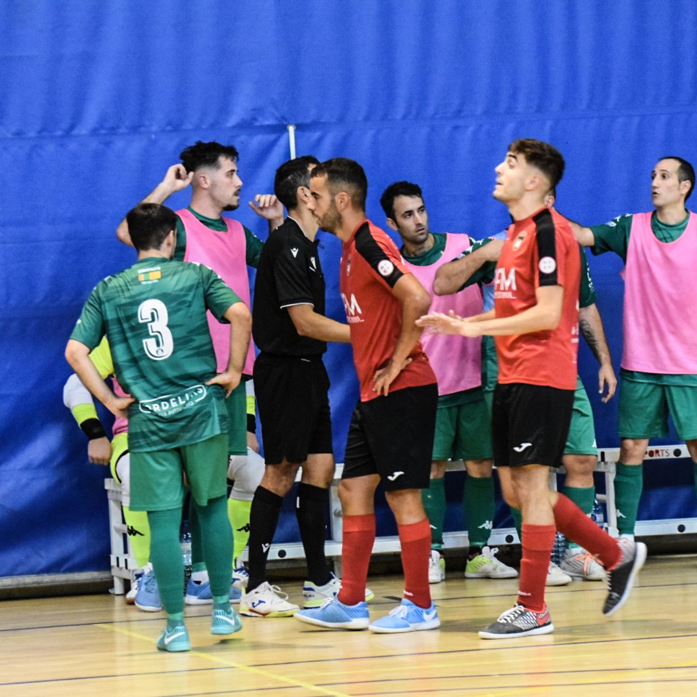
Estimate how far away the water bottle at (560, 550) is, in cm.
1405.5
